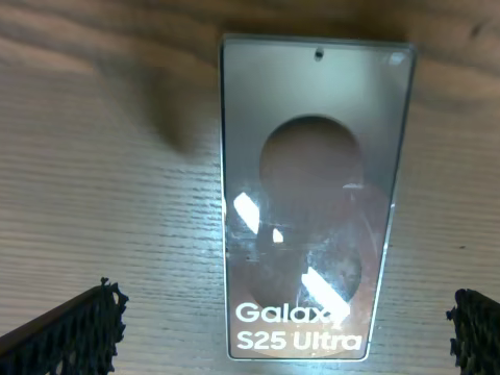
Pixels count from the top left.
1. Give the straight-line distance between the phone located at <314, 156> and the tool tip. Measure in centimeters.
Close to 6.9cm.
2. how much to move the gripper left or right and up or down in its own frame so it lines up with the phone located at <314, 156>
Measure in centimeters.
The gripper should go 0.9cm right and 2.0cm up.
